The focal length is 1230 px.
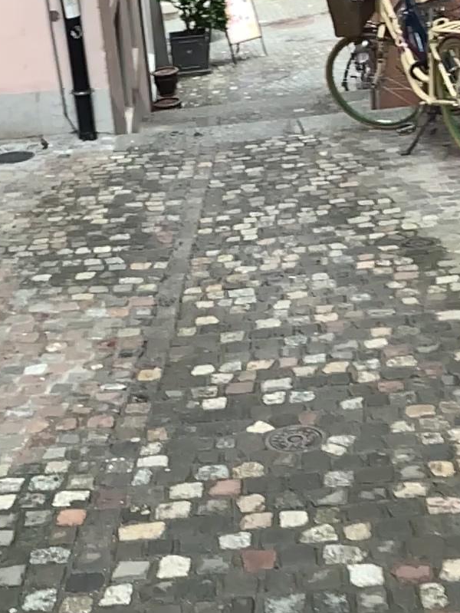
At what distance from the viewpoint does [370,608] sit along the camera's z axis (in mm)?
2808

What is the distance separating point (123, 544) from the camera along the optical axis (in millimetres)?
3191

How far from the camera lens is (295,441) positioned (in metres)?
3.67

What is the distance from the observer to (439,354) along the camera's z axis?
417 cm

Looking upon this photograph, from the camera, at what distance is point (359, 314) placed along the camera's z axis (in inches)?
182

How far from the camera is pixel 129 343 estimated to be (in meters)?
4.59

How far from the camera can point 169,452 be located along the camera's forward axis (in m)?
3.69
